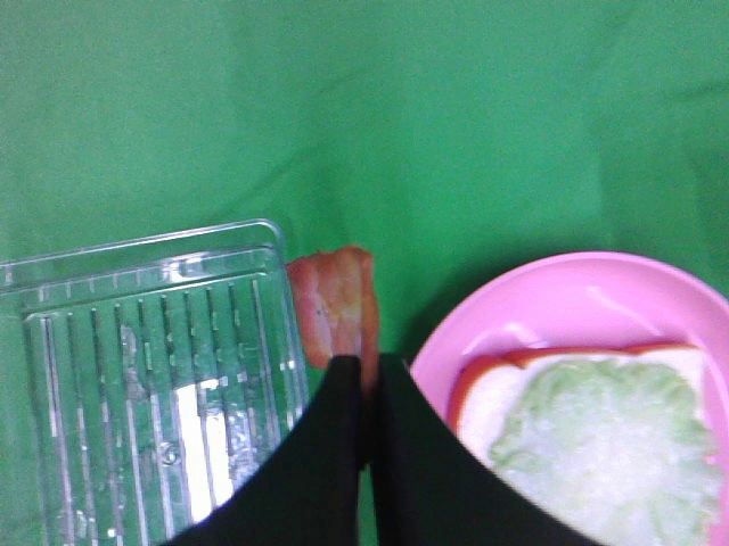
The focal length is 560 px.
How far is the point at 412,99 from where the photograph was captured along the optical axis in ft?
1.036

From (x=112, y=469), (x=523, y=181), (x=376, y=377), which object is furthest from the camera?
(x=523, y=181)

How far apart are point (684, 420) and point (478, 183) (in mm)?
159

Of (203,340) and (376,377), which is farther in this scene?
(203,340)

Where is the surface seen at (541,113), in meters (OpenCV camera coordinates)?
(0.103, -0.078, 0.325)

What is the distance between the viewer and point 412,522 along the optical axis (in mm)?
63

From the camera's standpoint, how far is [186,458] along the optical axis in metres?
0.275

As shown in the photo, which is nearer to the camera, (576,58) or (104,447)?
(104,447)

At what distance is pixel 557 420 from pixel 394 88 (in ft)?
0.636

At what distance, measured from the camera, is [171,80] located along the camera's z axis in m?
0.299

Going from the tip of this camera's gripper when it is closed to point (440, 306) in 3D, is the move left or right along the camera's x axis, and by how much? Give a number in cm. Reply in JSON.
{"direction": "right", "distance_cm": 4.2}

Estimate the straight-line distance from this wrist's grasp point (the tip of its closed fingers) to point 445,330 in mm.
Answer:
156

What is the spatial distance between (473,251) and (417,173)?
0.053 meters

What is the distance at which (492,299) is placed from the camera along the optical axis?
284 millimetres

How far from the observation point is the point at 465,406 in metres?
0.276

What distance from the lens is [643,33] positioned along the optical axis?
340 mm

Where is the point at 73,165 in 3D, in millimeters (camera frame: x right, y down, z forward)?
(-146, -42, 286)

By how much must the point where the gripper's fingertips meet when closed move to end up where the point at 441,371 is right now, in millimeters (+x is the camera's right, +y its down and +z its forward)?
(40, 31, 165)

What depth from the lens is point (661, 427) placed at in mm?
282

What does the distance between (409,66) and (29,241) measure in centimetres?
21.8

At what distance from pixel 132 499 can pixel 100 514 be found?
15 mm

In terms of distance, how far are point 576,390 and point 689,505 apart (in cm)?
8.1

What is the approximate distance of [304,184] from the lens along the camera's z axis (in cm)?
30.1

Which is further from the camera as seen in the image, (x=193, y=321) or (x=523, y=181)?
(x=523, y=181)

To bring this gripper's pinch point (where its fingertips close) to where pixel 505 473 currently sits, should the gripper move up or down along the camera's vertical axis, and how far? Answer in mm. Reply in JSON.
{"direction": "down", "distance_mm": 76}

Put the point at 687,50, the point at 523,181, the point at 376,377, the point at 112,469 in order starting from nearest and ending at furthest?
the point at 376,377, the point at 112,469, the point at 523,181, the point at 687,50

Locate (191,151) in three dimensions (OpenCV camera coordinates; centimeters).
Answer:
(-8.9, -5.1, 29.5)
